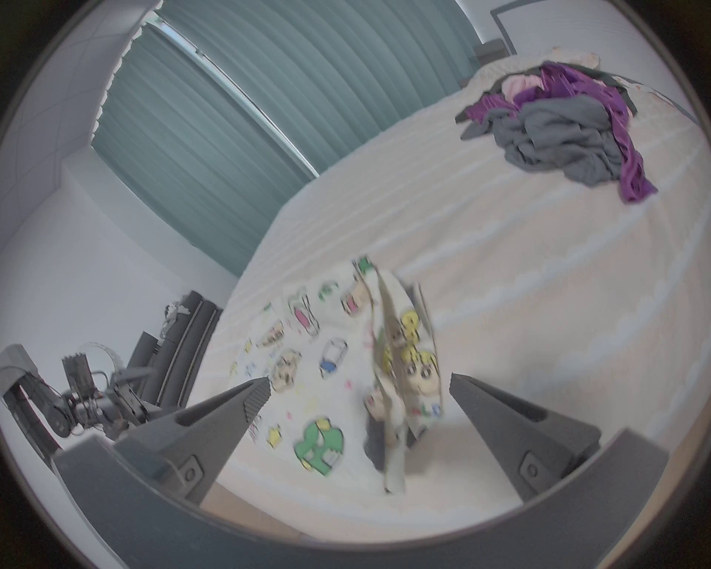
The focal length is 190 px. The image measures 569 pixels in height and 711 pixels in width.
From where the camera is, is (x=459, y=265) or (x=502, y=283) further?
(x=459, y=265)

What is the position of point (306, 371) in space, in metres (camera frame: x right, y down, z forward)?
(-0.047, 0.083, 0.173)

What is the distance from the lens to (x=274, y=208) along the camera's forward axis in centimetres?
167.4

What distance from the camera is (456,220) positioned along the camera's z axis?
217 millimetres

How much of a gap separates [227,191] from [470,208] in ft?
6.553

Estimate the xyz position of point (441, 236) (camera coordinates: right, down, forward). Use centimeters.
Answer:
(10.6, -6.0, 21.9)

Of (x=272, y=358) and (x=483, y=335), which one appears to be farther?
(x=272, y=358)

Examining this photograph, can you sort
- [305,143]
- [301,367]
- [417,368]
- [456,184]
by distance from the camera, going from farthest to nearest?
[305,143], [456,184], [301,367], [417,368]

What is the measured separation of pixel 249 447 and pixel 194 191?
215.7 centimetres

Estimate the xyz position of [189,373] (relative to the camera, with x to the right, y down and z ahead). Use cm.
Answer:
(-145.1, 77.4, 124.7)

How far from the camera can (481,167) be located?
0.807 ft

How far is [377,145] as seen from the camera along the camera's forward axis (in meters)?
0.753

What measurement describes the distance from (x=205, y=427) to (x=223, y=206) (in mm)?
2134

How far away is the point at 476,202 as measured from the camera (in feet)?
0.697

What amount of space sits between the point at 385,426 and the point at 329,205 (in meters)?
0.587

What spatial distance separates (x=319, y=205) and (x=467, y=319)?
2.086ft

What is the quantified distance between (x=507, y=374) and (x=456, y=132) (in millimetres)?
559

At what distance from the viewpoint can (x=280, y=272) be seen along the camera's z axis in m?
0.480

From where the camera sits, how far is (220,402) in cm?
5.5

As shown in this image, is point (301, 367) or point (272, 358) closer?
point (301, 367)

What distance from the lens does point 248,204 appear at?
5.260ft

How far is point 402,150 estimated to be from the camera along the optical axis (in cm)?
51.1

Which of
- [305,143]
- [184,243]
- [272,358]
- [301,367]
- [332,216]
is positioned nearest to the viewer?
[301,367]
